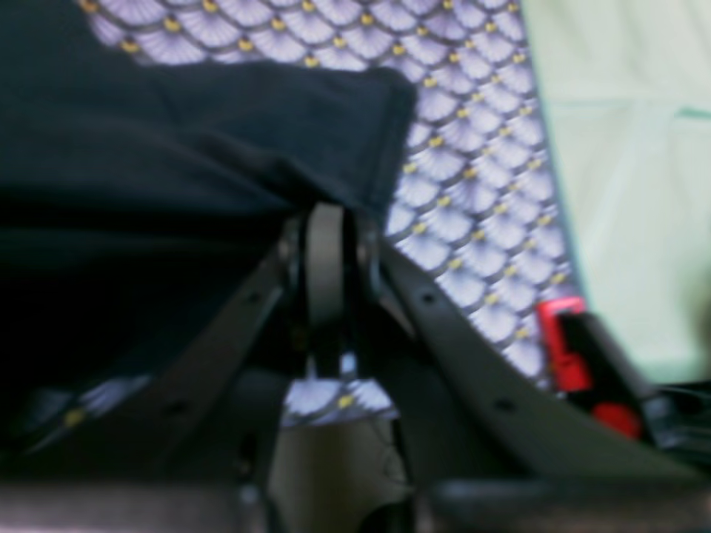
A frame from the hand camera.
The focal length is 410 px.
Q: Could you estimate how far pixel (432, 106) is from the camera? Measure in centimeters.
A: 26.4 centimeters, roughly.
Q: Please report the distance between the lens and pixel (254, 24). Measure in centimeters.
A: Pixel (254, 24) sits about 23.2 centimeters away.
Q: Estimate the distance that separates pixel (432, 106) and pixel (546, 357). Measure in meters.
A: Close to 0.174 meters.
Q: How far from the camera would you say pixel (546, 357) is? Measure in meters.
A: It's 0.253 meters away.
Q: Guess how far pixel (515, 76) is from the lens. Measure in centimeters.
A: 29.1 centimeters from the camera.
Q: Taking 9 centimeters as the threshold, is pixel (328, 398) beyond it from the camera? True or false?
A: true
